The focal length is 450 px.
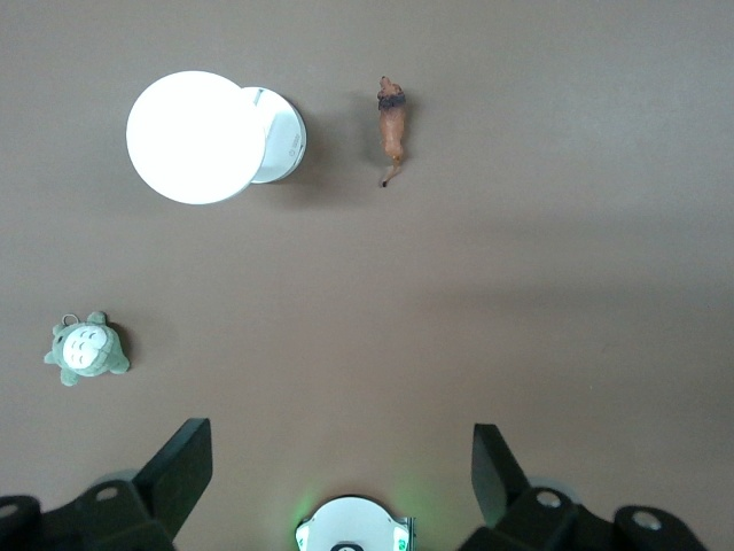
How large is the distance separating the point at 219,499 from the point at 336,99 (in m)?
0.67

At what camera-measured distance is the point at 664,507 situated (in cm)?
72.7

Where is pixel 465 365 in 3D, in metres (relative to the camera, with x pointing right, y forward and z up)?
(0.143, 0.671, -0.128)

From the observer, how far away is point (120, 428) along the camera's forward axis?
717 millimetres

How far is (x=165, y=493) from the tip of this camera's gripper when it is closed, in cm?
6.4

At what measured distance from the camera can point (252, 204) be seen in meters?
0.62

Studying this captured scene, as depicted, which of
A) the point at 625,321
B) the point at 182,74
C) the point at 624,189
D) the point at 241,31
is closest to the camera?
the point at 182,74

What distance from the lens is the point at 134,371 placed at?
689 millimetres

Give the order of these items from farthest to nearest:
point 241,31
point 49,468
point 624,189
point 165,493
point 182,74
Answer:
1. point 49,468
2. point 624,189
3. point 241,31
4. point 182,74
5. point 165,493

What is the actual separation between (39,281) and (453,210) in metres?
0.62

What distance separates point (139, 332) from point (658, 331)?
777mm

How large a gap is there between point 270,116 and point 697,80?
0.55 metres

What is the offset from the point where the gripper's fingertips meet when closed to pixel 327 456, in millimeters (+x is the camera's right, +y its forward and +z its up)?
(-60, 554, -222)

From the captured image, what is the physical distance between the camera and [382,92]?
20.53 inches

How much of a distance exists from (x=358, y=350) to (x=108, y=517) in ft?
1.89

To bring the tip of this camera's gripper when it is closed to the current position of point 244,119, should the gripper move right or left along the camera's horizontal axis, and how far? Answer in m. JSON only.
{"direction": "left", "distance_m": 0.101}

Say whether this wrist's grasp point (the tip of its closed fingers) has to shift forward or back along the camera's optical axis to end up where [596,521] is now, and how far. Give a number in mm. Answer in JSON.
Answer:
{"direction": "back", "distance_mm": 60}

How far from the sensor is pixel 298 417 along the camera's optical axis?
0.70 m

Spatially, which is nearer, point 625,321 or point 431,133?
point 431,133

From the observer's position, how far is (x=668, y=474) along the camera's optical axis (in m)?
0.71

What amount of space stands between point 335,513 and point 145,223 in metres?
0.54

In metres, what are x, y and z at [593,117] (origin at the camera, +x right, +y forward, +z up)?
(0.292, 0.578, 0.213)

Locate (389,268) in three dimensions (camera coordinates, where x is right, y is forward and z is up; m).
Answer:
(0.027, 0.636, 0.018)

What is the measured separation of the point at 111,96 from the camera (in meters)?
0.59

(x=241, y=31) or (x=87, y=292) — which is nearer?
(x=241, y=31)

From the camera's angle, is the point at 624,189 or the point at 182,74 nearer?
the point at 182,74

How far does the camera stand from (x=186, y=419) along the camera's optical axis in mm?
708
